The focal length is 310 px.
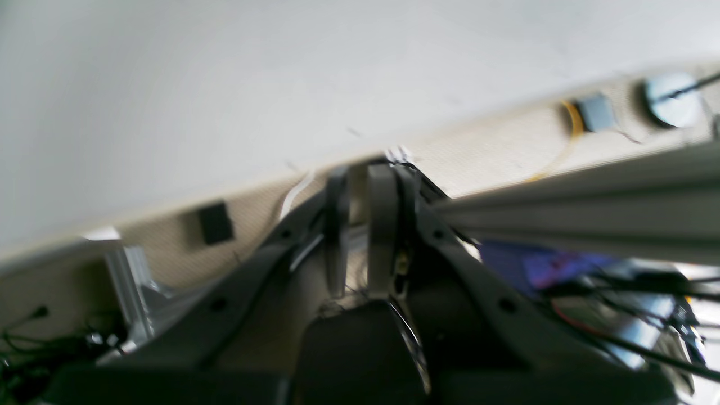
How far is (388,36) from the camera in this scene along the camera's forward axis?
16.3 cm

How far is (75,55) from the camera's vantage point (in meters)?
0.164

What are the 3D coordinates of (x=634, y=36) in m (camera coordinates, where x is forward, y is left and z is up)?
(0.165, -0.148, 0.093)

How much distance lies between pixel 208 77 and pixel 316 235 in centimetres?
12.9

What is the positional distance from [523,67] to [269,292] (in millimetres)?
169

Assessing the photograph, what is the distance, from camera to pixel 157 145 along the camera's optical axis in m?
0.162

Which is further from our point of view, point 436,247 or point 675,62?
point 675,62

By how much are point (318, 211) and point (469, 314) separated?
53mm

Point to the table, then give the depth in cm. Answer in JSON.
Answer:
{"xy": [281, 67], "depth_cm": 16.3}

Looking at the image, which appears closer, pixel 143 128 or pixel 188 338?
pixel 188 338

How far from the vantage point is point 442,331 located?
3.09 inches

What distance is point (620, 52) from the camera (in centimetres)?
16.4

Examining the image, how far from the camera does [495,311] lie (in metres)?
0.061

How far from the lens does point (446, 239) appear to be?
0.278 feet

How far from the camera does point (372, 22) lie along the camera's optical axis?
16.3 cm

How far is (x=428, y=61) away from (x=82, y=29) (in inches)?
7.48

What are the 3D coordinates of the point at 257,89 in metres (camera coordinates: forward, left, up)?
(0.163, 0.058, 0.062)

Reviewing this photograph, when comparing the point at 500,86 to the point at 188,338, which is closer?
the point at 188,338

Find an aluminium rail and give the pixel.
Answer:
(590, 208)
